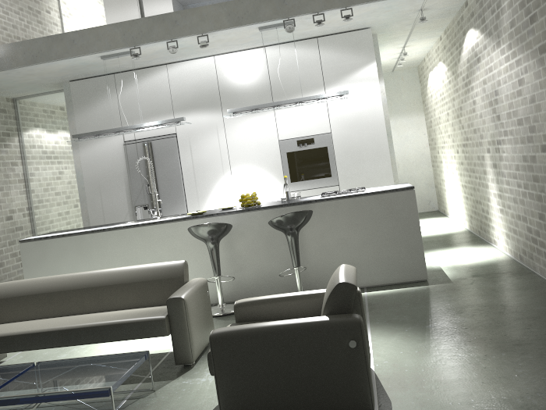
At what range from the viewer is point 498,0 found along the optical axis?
6.65 metres

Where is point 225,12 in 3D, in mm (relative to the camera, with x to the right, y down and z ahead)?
(-538, -2168, 7665)

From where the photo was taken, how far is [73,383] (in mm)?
4197

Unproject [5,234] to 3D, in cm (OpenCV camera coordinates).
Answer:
(-377, 42, 958)

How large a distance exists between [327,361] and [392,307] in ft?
8.77

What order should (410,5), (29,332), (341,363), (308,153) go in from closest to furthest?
(341,363) < (29,332) < (410,5) < (308,153)

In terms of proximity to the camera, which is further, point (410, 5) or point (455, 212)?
point (455, 212)

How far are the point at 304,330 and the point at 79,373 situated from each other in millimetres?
1602

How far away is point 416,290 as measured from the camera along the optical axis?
22.6 ft

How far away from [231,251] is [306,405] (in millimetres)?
3794

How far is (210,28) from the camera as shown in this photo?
770 centimetres

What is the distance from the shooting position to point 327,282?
289 inches

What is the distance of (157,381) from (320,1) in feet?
14.9

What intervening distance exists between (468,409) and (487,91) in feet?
16.2

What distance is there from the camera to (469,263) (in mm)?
7928

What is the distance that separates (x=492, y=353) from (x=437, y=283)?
8.24 feet

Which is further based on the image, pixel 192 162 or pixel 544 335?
pixel 192 162

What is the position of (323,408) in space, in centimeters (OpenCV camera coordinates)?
(26, 107, 374)

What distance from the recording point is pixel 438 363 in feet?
14.8

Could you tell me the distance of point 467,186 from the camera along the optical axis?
1032 cm

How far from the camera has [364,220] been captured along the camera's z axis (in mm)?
7257

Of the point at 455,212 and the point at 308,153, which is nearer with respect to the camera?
the point at 308,153

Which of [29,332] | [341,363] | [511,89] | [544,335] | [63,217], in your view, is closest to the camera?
[341,363]
